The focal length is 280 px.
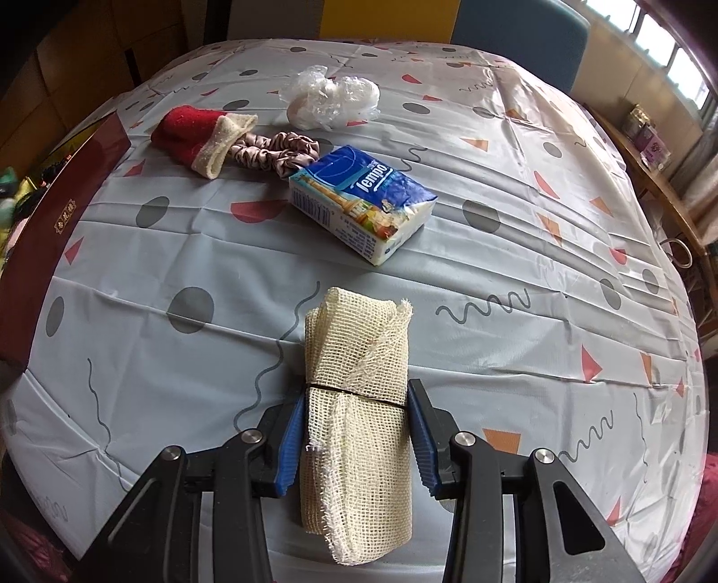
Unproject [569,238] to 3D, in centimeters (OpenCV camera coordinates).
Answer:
(18.2, -6.4, 17.9)

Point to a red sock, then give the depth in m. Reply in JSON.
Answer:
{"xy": [193, 134], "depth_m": 0.159}

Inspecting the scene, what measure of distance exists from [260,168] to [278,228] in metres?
0.061

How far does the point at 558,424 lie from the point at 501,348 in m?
0.062

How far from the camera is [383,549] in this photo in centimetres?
7.2

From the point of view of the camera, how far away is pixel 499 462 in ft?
0.223

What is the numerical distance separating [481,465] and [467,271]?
0.382 feet

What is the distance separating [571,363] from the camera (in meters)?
0.136

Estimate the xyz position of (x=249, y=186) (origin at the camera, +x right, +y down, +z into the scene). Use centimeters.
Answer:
(-7.4, -8.7, 16.6)

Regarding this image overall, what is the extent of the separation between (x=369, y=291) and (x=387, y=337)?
0.137 feet

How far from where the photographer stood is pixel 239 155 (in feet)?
0.537

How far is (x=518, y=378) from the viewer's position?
0.425 feet

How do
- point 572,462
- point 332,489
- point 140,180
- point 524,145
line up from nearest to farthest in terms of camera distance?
point 332,489 < point 572,462 < point 140,180 < point 524,145

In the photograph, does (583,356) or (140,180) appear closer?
(583,356)

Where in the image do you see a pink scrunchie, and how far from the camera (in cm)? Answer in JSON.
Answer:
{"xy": [278, 152], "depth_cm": 16.2}

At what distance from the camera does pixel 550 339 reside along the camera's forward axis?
0.141 metres

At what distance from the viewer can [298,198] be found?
15.0 cm

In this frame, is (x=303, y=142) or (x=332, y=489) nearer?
(x=332, y=489)

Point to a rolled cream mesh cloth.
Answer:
(354, 350)

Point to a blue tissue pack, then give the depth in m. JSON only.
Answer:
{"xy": [363, 202], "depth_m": 0.135}

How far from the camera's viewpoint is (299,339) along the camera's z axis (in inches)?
5.07
